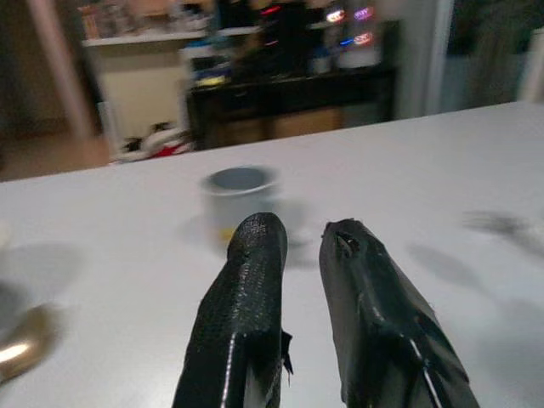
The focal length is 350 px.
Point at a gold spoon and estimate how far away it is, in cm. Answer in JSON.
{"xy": [29, 343], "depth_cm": 27.4}
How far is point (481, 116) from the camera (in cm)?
91.1
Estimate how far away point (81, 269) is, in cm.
38.3
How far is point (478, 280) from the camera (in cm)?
32.4
